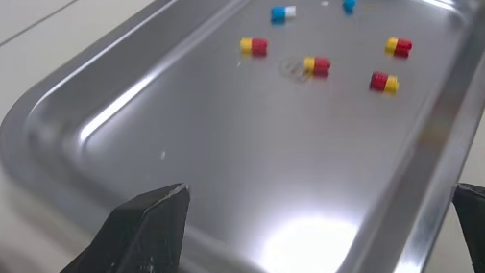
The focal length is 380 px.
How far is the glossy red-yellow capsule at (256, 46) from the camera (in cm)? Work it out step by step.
Physical size: about 1.8 cm
Endpoints: (240, 46), (266, 46)
Apparent size = 266 - 240 = 26 px
Depth = focal length * physical size / apparent size = 380 * 1.8 / 26 = 26.3 cm
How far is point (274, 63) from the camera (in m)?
0.24
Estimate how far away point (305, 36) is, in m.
0.27
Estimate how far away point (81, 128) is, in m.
0.19
